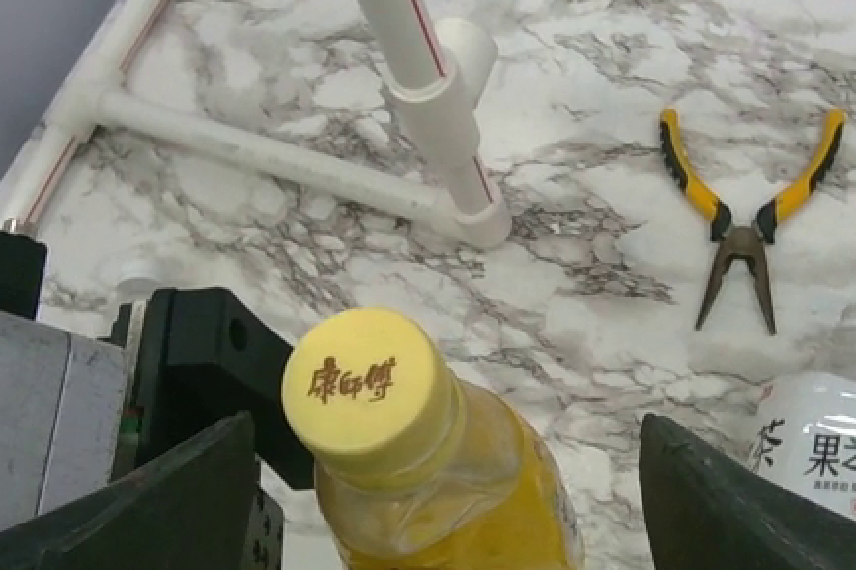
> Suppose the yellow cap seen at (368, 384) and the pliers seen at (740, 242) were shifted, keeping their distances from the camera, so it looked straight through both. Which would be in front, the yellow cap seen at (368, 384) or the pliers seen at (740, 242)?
the yellow cap
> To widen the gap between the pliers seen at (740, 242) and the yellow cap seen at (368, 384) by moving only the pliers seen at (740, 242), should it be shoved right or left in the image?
right
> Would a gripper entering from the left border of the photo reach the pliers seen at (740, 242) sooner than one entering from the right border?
no
